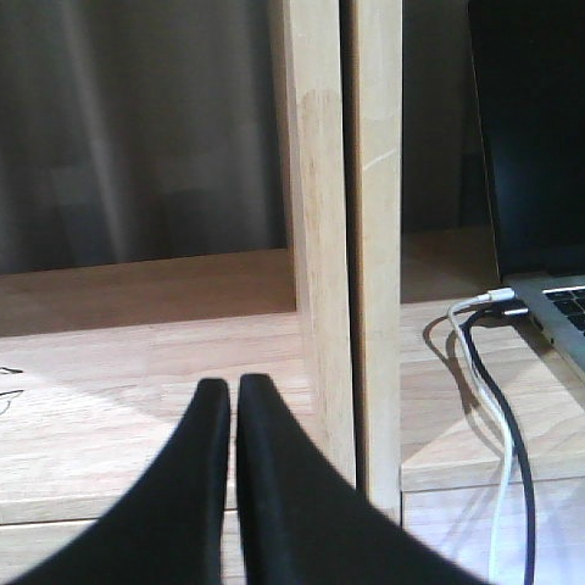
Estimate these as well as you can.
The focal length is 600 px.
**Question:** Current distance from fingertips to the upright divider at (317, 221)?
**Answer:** Roughly 14.7 centimeters

